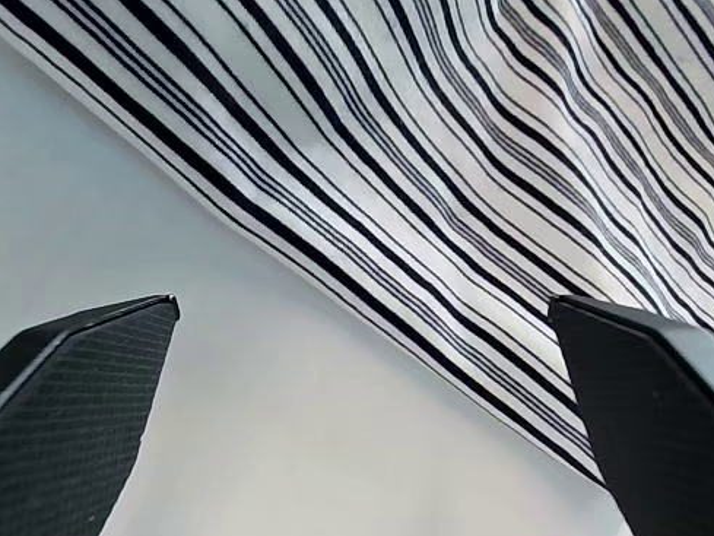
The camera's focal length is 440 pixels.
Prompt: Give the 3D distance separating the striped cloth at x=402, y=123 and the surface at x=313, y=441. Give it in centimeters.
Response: Roughly 10.0 cm.

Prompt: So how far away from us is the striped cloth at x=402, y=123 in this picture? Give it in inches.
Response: I'd estimate 5.3 in.

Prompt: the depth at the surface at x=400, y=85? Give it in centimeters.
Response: That's 13.4 cm.

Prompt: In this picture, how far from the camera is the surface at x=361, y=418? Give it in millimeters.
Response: About 139 mm.

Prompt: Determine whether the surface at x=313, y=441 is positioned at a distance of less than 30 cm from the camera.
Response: Yes

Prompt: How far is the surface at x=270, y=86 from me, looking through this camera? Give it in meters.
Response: Estimated at 0.118 m.

